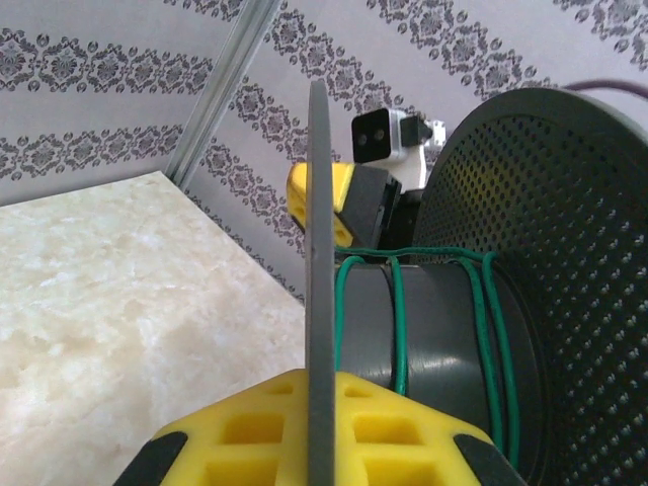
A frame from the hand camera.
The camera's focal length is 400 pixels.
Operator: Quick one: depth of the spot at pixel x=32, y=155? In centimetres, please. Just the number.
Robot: 51.2
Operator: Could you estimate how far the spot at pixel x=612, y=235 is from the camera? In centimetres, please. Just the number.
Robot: 9.2
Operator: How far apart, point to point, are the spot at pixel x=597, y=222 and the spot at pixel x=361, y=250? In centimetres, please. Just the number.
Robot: 17.2
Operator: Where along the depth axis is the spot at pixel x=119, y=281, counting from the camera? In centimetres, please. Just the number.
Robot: 54.3
